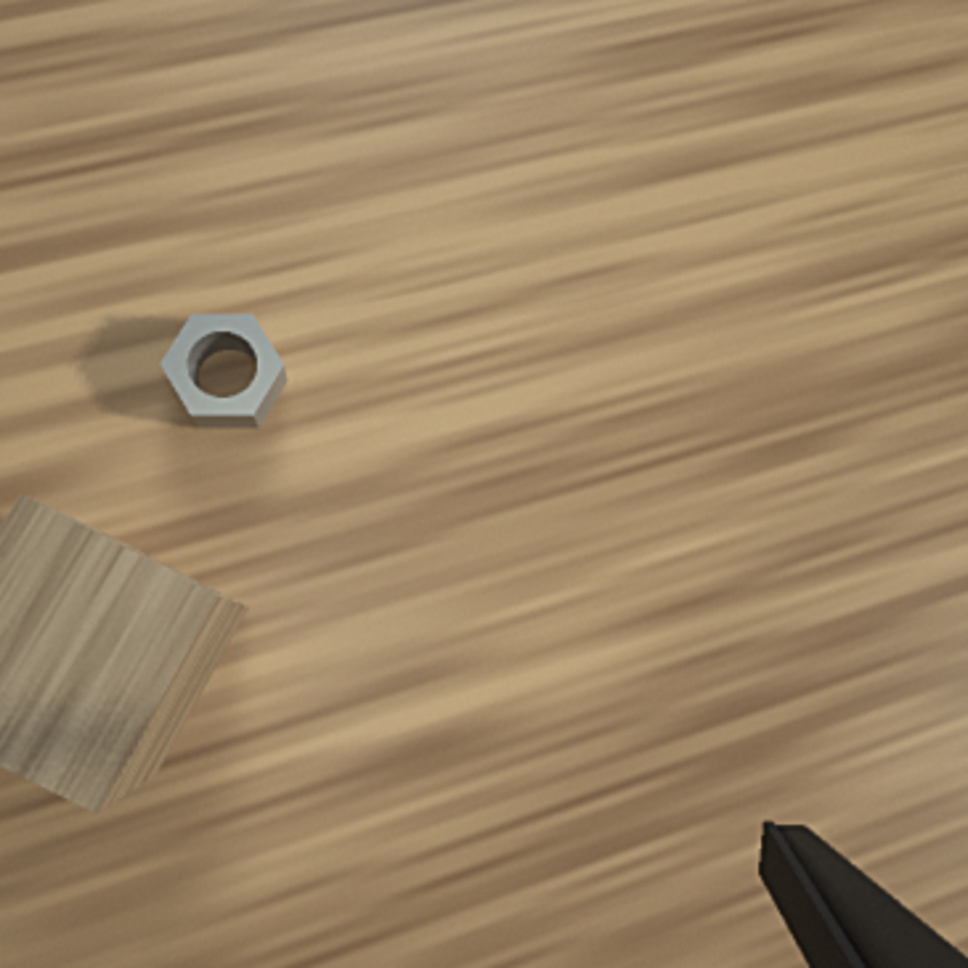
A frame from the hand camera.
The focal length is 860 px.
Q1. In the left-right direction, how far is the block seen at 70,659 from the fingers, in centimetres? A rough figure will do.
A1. left 5

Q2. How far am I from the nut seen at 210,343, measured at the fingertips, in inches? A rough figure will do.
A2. 4

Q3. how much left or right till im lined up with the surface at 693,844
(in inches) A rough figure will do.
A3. right 2

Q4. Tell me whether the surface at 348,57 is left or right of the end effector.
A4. left

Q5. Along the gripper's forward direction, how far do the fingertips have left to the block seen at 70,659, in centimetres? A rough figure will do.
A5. 4

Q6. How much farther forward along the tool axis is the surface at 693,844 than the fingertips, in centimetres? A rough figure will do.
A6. 7

